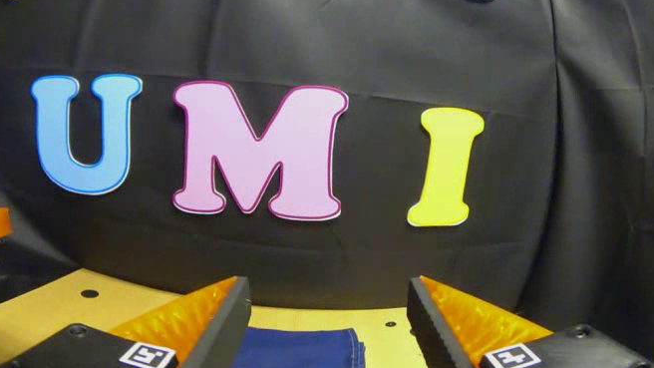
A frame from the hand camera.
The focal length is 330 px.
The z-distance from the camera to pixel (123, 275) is 67 cm.
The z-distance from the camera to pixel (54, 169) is 53 cm.
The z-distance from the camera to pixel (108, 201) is 59 cm.
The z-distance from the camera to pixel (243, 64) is 59 cm.
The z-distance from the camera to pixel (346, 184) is 66 cm.
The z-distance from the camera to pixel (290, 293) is 72 cm.
